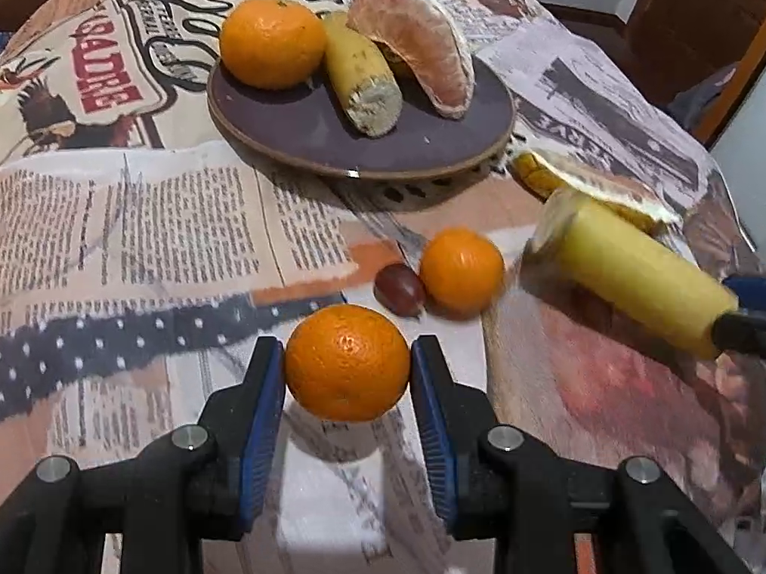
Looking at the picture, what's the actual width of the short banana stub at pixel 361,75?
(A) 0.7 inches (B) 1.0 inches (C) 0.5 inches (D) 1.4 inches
(D)

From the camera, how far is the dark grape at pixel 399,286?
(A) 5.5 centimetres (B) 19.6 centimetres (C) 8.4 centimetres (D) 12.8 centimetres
(B)

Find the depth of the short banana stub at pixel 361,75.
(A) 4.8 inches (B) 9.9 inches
(B)

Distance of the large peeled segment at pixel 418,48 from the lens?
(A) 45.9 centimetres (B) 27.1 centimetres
(B)

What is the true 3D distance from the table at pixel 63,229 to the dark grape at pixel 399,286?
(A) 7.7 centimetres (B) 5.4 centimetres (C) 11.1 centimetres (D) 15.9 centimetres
(D)

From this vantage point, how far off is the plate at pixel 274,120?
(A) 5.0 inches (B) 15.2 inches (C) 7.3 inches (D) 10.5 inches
(D)

